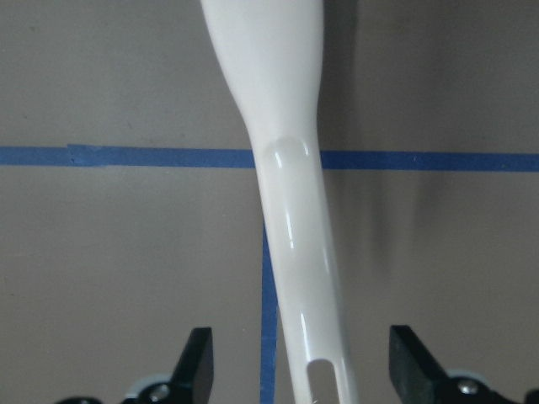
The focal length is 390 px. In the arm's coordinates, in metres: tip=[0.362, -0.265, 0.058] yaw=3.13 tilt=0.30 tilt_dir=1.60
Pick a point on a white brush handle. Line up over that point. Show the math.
White brush handle: at (266, 41)
Going straight down, the gripper lands at: (300, 345)
Gap right in the picture: about -0.012 m
Gap up in the picture: about 0.116 m
Picture right, in the arm's axes = (cos(yaw), sin(yaw)) = (cos(3.13), sin(3.13)) = (-1.000, 0.012)
Picture up, in the arm's axes = (-sin(yaw), cos(yaw)) = (-0.012, -1.000)
Move = gap right * picture right + gap up * picture up = -0.012 * (-1.000, 0.012) + 0.116 * (-0.012, -1.000) = (0.011, -0.116) m
New position = tip + move = (0.362, -0.265) + (0.011, -0.116) = (0.373, -0.381) m
Distance to move = sqrt(0.011^2 + (-0.116)^2) = 0.117 m
Lined up already (within 0.02 m)? 0.117 >= 0.02, so no
